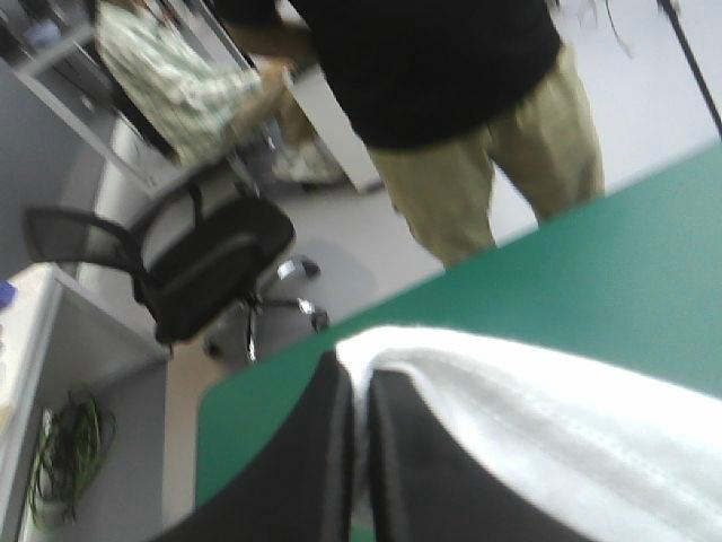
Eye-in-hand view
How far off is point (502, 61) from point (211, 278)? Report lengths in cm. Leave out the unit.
110.0
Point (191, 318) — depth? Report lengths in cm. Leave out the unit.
161.4
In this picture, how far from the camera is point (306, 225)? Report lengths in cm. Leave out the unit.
246.1
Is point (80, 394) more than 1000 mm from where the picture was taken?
Yes
